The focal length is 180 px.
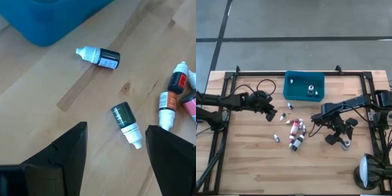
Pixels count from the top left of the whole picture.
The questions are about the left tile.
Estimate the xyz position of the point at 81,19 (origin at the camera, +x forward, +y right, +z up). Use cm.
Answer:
(20.8, -1.9, 9.2)

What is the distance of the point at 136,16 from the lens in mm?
251

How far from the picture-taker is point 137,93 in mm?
208

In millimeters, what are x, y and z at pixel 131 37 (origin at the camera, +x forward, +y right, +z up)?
(235, 45, 80)

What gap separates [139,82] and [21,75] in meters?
0.13

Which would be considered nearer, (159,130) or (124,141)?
(159,130)

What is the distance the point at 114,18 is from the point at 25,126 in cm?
17.6

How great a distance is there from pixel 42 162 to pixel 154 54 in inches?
8.53

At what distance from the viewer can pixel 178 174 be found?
69mm

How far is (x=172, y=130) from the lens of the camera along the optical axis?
205 millimetres

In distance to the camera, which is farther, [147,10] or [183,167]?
[147,10]

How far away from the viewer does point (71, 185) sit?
7.0 centimetres

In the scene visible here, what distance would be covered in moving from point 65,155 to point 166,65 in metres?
0.21

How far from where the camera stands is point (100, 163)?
170mm

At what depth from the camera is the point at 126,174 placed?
0.569ft

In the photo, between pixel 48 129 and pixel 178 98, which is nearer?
pixel 48 129

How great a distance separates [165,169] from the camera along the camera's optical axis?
0.262 ft
